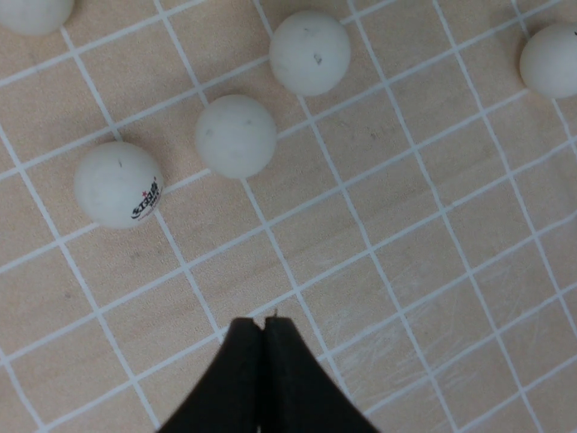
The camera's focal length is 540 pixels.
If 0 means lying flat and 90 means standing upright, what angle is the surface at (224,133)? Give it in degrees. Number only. 19
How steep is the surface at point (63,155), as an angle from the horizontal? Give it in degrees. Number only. 0
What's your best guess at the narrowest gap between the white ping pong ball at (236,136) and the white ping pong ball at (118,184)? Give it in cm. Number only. 2
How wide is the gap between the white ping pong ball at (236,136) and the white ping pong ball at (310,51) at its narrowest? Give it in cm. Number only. 2
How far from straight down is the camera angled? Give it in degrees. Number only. 16
